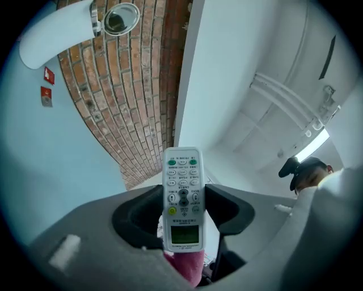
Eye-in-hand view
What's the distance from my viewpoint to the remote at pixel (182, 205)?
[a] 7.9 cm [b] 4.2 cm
a
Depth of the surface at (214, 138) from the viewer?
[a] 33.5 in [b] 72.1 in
b
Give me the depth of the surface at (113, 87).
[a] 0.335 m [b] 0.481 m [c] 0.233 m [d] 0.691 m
a
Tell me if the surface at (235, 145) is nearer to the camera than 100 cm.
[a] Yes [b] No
b
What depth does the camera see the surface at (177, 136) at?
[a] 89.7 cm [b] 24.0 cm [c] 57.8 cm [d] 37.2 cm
a
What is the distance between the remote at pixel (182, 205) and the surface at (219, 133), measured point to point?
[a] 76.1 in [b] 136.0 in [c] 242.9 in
a
